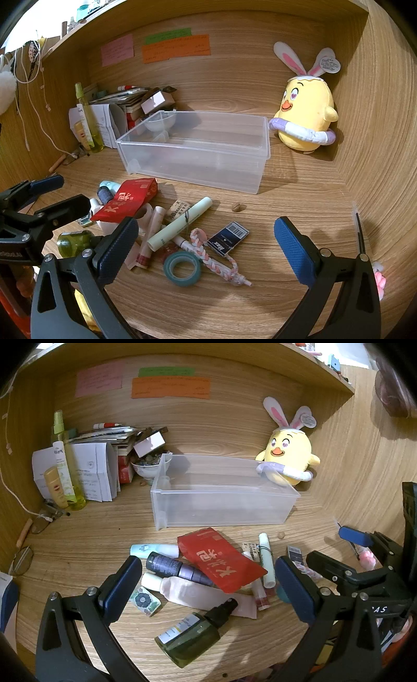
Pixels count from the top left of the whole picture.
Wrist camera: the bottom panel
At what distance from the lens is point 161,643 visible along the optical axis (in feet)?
0.340

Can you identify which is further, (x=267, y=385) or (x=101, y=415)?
(x=267, y=385)

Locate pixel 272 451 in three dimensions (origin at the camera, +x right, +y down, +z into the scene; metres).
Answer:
(0.182, -0.170, 0.408)

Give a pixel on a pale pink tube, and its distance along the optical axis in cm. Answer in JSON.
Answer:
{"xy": [190, 592], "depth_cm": 17.1}

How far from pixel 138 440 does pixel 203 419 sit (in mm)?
184

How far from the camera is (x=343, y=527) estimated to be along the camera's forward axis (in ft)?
0.563

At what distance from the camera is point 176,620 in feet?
0.493

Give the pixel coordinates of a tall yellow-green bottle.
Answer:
(70, 468)

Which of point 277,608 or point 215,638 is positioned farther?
point 277,608

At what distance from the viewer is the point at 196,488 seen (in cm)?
37.7

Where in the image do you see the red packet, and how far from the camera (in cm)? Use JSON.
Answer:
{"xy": [221, 565], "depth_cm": 17.0}

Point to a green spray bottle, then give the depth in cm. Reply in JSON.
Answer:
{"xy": [193, 635], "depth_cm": 11.1}

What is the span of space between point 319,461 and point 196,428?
1.125 ft

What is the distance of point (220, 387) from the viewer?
342mm

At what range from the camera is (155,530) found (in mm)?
260

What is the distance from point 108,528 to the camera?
9.67 inches

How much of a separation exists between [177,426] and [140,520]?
0.916 ft

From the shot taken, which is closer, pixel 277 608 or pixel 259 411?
pixel 277 608

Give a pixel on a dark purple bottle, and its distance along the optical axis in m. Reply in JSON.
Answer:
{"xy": [177, 568], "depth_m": 0.182}

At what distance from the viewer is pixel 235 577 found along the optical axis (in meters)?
0.146

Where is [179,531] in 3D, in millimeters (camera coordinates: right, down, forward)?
(-49, 33, 265)

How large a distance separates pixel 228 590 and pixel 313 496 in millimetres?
444
